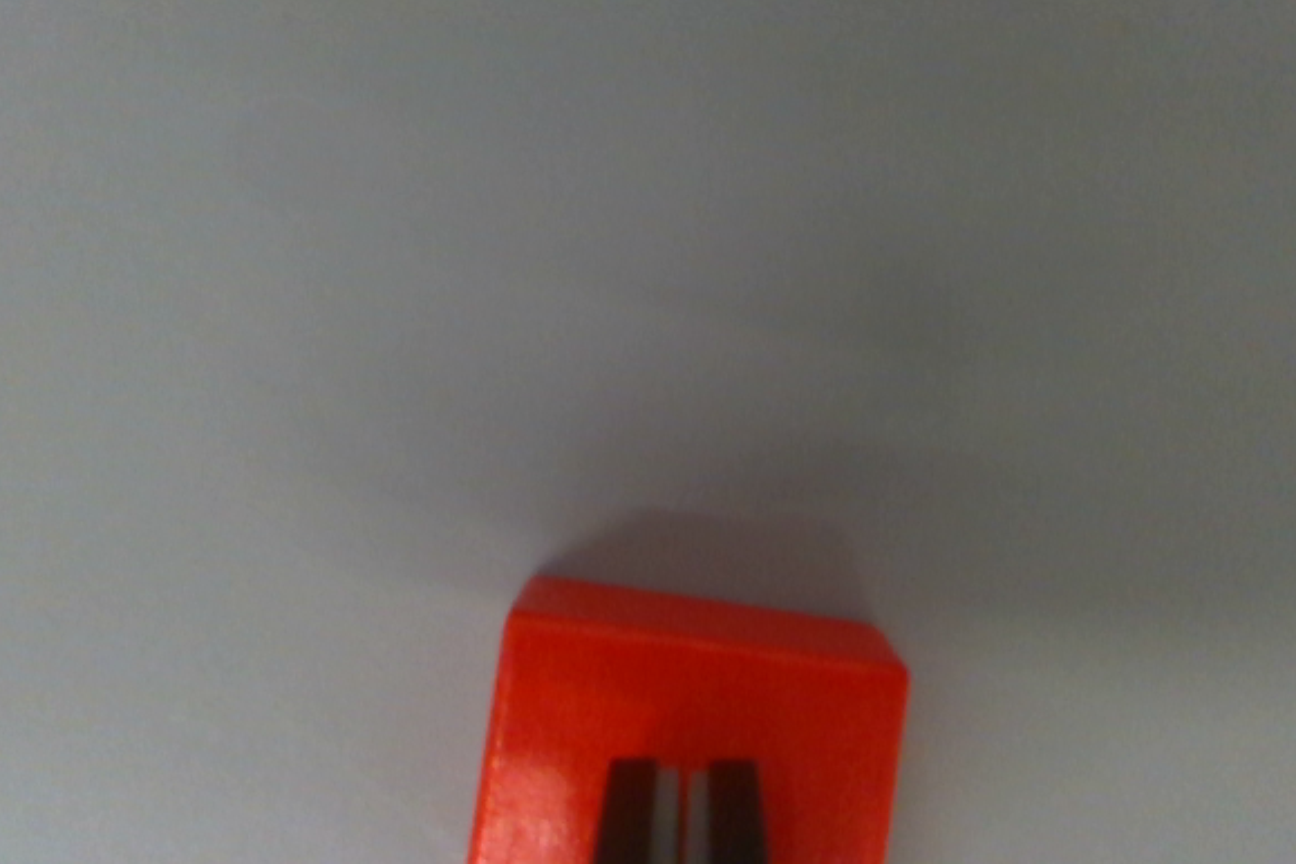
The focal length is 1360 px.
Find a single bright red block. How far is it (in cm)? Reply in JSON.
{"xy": [690, 719], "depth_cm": 14.6}
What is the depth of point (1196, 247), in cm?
16.6
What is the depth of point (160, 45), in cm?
16.4
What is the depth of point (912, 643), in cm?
16.6
